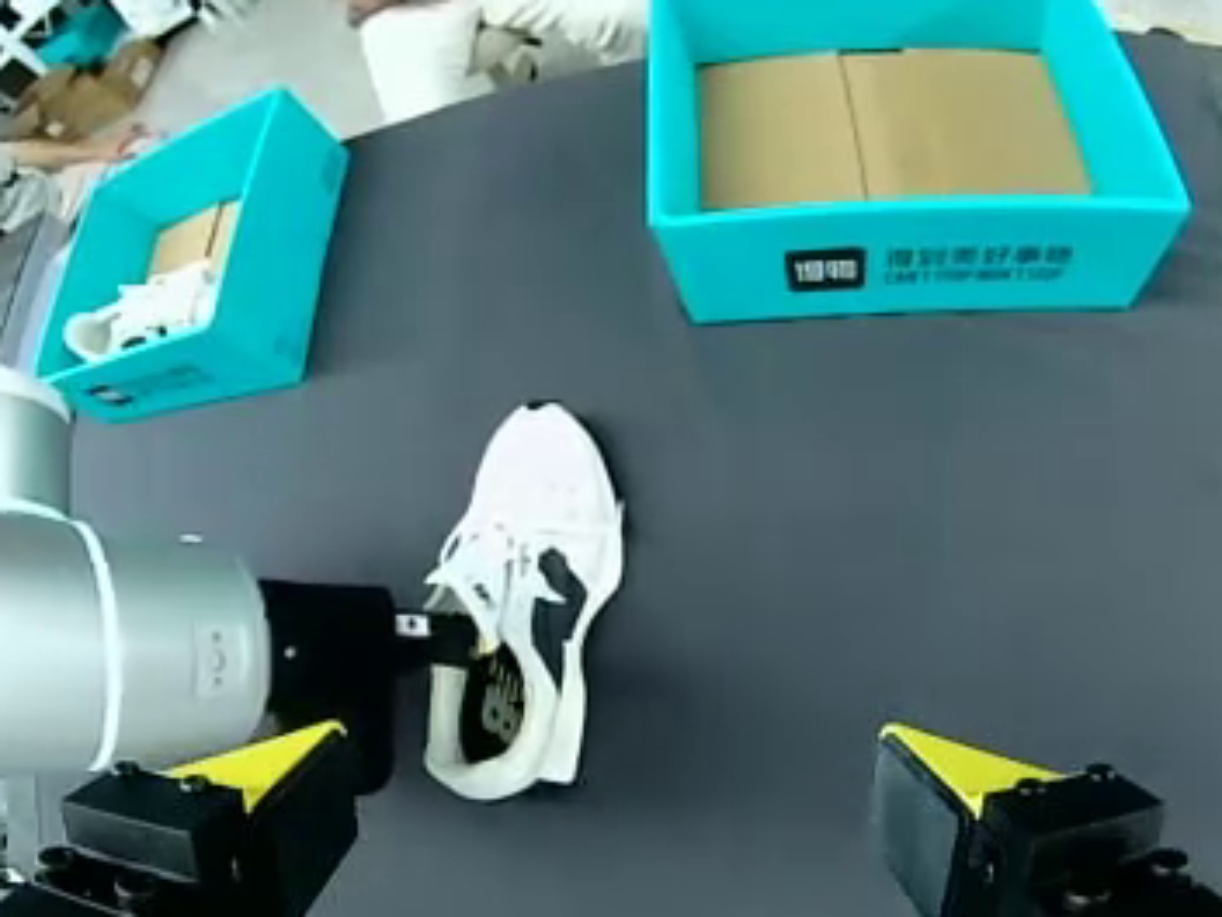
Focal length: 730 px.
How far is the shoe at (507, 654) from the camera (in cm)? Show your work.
Real span ≈ 28.1 cm
Opposite edges: (476, 796), (562, 409)
Span in pixels = √((562 − 476)² + (796 − 409)²) = 396 px
Distance = focal length × real span ÷ span in pixels = 730 × 28.1 ÷ 396 = 51.8 cm
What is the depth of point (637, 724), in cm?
50.7
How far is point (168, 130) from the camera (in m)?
2.407
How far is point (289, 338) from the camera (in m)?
0.668
